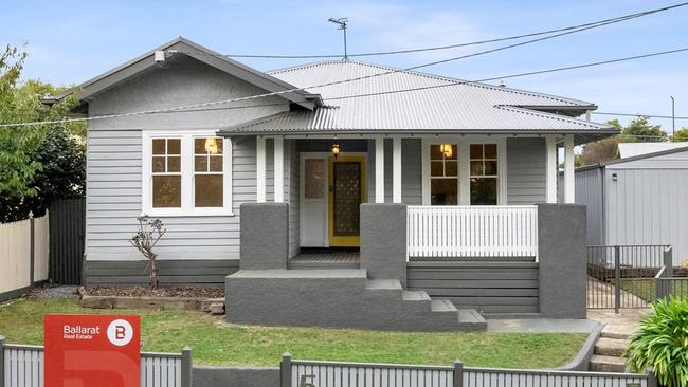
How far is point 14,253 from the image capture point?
13.7 m

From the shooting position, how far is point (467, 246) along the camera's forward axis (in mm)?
12281

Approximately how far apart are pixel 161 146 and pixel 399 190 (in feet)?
16.6

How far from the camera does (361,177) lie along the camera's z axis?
15188 mm

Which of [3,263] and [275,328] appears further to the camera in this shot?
[3,263]

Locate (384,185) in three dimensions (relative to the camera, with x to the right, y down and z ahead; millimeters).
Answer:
(893, -174, 14180)

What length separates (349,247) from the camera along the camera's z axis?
598 inches

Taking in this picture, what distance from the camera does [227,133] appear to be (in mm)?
12188

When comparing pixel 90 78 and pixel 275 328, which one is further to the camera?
pixel 90 78

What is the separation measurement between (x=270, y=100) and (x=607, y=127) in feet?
22.0

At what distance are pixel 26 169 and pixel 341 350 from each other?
22.4 feet

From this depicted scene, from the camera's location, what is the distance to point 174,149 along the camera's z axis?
13484 mm

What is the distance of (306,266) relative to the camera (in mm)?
12586

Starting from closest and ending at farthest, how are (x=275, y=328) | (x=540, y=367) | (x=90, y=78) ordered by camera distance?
(x=540, y=367)
(x=275, y=328)
(x=90, y=78)

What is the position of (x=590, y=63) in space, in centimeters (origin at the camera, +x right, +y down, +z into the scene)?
(656, -346, 1727)

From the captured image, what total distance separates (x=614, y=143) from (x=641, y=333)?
58342 mm

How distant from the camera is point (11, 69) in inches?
476

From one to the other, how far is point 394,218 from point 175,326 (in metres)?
4.35

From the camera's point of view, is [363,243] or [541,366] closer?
[541,366]

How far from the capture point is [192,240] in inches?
529

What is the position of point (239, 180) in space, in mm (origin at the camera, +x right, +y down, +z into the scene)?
(-2171, -275, 13477)

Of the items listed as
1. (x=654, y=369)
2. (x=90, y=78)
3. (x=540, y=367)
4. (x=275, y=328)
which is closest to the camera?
(x=654, y=369)

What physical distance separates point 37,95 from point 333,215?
6.78m
